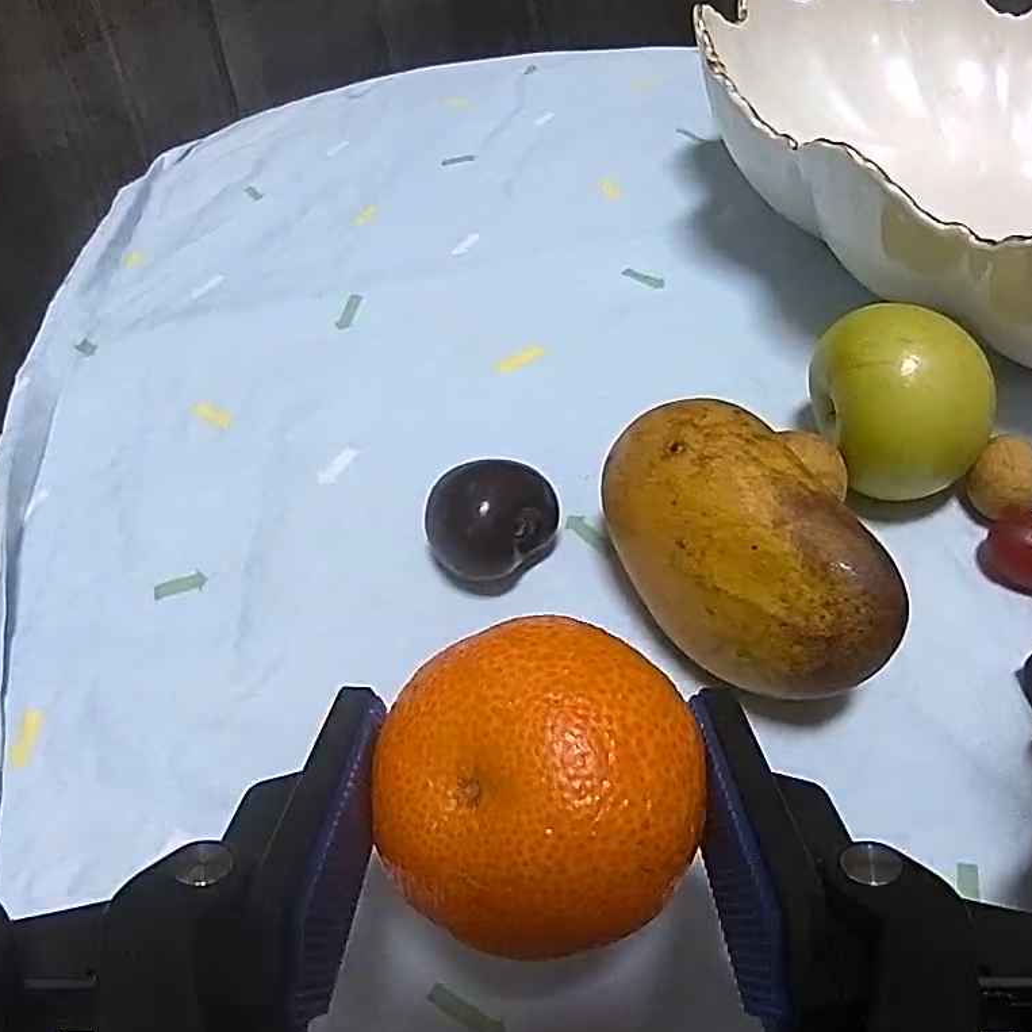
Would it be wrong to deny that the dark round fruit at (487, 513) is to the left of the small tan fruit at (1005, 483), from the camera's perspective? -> yes
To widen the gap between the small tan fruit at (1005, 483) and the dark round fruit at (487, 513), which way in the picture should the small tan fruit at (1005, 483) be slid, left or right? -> right
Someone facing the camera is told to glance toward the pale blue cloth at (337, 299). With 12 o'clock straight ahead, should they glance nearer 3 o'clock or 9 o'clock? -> 3 o'clock
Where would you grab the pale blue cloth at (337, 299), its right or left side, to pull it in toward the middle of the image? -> right
